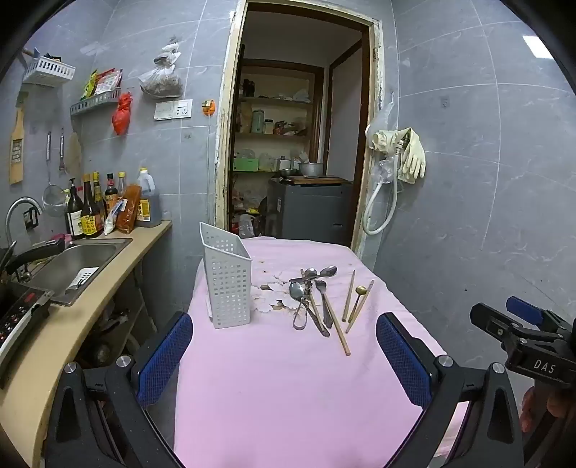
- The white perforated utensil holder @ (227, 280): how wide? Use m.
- 0.073 m
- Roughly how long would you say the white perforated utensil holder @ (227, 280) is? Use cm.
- 18.6 cm
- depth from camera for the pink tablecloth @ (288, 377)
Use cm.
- 29.6 cm
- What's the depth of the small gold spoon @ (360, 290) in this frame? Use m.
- 0.527 m
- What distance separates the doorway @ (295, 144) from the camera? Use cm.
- 214.1 cm
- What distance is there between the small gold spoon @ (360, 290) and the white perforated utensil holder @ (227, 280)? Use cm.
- 33.8 cm
